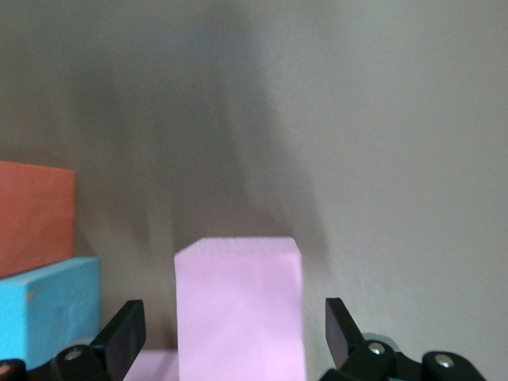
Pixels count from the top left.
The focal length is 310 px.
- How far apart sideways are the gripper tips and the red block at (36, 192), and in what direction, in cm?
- Left: 11.5 cm
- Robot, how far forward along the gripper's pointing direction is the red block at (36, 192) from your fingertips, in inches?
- 0.7 in
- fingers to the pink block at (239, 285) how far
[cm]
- 2.8 cm
